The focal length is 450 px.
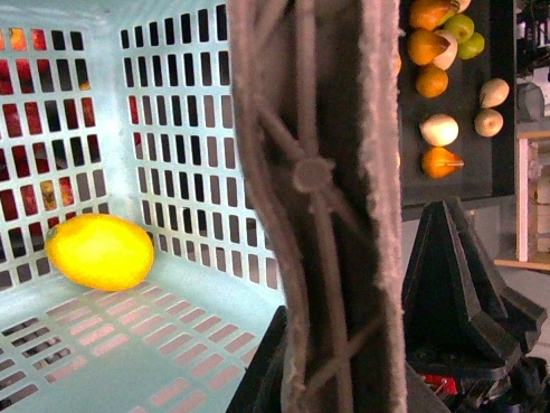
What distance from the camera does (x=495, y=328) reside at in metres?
0.198

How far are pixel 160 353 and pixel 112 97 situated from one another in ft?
0.632

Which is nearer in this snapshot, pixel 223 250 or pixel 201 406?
pixel 201 406

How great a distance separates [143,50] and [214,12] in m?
0.071

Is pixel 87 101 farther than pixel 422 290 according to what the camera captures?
Yes

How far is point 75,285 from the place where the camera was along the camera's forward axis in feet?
1.128

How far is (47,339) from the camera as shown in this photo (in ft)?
0.951

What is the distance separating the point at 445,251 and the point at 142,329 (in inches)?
8.02

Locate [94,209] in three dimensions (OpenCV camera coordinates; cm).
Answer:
(-14.1, 0.3, 34.7)

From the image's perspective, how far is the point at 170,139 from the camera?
0.327 metres

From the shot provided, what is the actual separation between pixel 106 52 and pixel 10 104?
0.079m

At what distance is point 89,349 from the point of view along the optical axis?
28.2 cm

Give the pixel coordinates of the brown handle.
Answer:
(309, 115)

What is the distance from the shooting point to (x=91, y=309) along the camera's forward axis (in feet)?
1.058

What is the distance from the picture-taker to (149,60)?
31.6cm

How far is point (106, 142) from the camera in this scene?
1.130ft

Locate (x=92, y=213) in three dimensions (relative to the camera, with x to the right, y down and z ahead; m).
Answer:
(-0.142, 0.005, 0.346)
